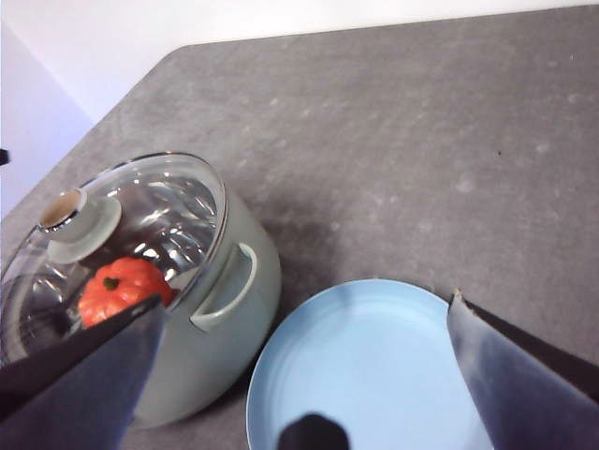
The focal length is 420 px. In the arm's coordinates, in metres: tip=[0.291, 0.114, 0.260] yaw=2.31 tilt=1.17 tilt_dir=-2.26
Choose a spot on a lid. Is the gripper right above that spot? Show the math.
Lid: at (154, 208)
Going straight down, the gripper lands: below the image
Error right in the image ≈ -0.217 m
Error up in the image ≈ 0.255 m
Image right, in the arm's axes = (cos(yaw), sin(yaw)) = (cos(2.31), sin(2.31)) = (-0.674, 0.739)
Image up, in the arm's axes = (-sin(yaw), cos(yaw)) = (-0.739, -0.674)
Move = error right · image right + error up · image up = -0.217 · (-0.674, 0.739) + 0.255 · (-0.739, -0.674) = (-0.042, -0.332) m
Goal = tip + move = (0.291, 0.114) + (-0.042, -0.332) = (0.249, -0.218) m
Distance to move = √((-0.042)² + (-0.332)²) = 0.335 m
Lined up (within 0.02 m)? 0.335 ≥ 0.02, so no
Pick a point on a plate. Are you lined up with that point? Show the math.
Plate: at (360, 358)
Going straight down, the gripper lands: below the image
Error right in the image ≈ -0.024 m
Error up in the image ≈ 0.102 m
Image right, in the arm's axes = (cos(yaw), sin(yaw)) = (cos(2.31), sin(2.31)) = (-0.674, 0.739)
Image up, in the arm's axes = (-sin(yaw), cos(yaw)) = (-0.739, -0.674)
Move = error right · image right + error up · image up = -0.024 · (-0.674, 0.739) + 0.102 · (-0.739, -0.674) = (-0.059, -0.086) m
Goal = tip + move = (0.291, 0.114) + (-0.059, -0.086) = (0.232, 0.028) m
Distance to move = √((-0.059)² + (-0.086)²) = 0.104 m
Lined up (within 0.02 m)? 0.104 ≥ 0.02, so no
